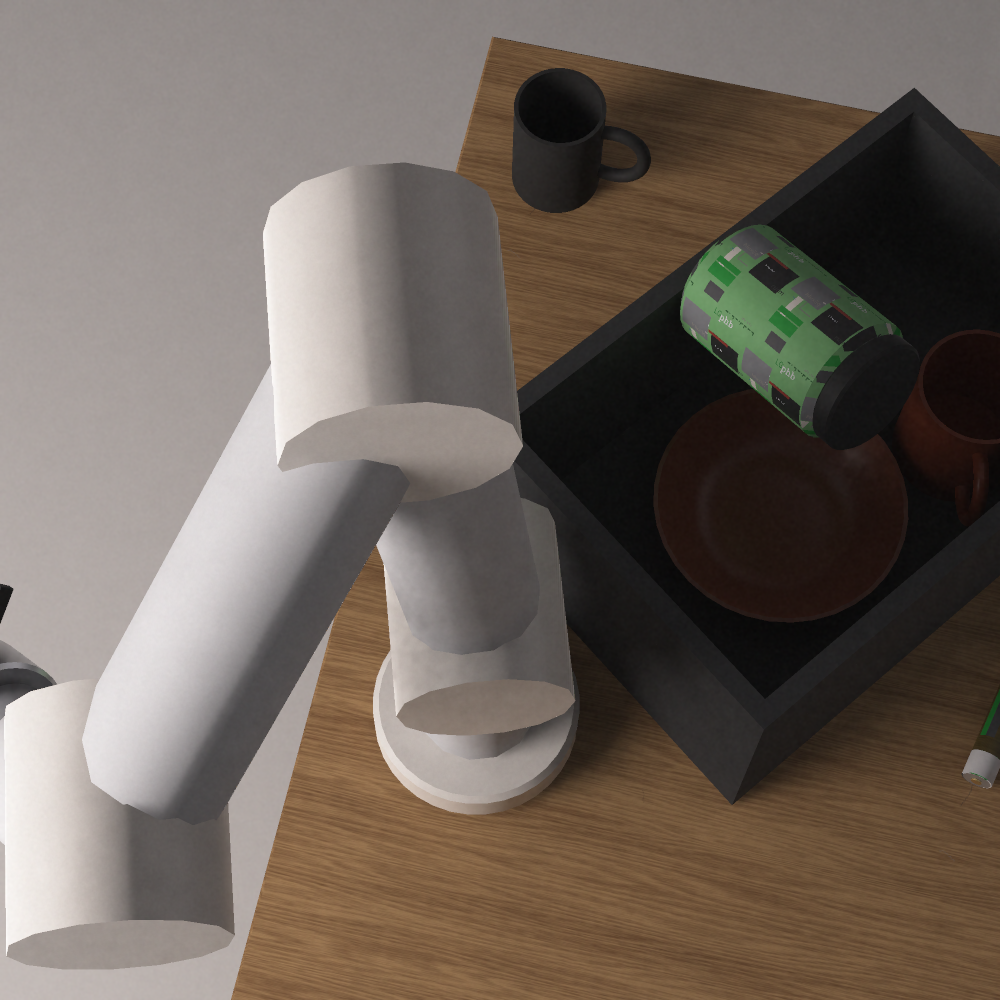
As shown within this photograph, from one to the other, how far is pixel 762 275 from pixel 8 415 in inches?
48.55

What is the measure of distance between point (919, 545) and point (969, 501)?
46 millimetres

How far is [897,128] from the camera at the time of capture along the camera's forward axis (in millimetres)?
1449

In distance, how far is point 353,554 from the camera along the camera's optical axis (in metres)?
0.945

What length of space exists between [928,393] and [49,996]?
110.2cm

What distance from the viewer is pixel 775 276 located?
135.5 cm

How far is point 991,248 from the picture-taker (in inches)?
58.11

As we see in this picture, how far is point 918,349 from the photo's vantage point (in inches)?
61.61

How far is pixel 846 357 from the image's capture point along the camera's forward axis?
1.319 metres

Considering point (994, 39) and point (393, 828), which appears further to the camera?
point (994, 39)

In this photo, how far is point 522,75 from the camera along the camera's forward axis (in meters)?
1.655

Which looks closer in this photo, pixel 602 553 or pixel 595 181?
pixel 602 553

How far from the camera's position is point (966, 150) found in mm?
1435

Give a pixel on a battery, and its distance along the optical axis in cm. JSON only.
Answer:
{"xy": [986, 749], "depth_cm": 143.2}

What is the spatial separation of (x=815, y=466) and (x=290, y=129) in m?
1.171

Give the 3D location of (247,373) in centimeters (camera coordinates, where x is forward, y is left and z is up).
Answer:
(239.7, 27.7, 13.9)

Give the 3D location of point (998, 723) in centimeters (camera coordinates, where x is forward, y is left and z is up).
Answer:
(143.8, -32.8, -14.7)

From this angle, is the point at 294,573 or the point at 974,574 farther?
the point at 974,574

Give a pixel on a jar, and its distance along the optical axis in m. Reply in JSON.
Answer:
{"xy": [799, 337], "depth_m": 1.331}
